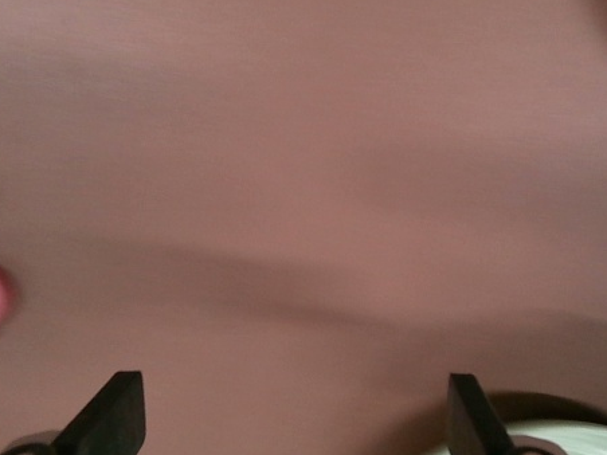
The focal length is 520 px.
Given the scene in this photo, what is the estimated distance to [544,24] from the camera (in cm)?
20.7

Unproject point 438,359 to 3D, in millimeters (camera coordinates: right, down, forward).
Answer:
(63, 62, 244)

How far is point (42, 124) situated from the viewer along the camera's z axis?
231mm

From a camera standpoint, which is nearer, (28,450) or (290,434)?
(28,450)

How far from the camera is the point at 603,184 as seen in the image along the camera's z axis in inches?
8.68

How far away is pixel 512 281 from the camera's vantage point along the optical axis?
0.764 feet

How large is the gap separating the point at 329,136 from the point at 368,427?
141mm

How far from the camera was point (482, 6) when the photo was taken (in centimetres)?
20.7

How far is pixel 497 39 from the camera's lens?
21.0cm

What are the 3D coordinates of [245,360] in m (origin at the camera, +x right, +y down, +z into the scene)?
(-0.027, 0.063, 0.250)

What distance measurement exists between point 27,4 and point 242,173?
0.375 feet

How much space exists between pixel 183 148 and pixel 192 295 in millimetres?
68

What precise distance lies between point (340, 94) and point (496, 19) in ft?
0.235

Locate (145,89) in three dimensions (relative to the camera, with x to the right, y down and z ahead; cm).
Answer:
(-6.8, -6.0, 22.4)

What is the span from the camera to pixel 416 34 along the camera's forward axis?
0.212 metres

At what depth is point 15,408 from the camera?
264 millimetres

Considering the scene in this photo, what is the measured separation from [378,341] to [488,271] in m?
0.060

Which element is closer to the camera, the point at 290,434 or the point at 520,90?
the point at 520,90

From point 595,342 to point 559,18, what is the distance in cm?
14.7

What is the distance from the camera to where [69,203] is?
0.238m

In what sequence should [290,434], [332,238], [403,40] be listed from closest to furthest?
[403,40]
[332,238]
[290,434]

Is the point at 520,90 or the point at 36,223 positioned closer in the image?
the point at 520,90

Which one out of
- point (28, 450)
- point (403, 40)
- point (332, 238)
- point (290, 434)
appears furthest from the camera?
point (290, 434)
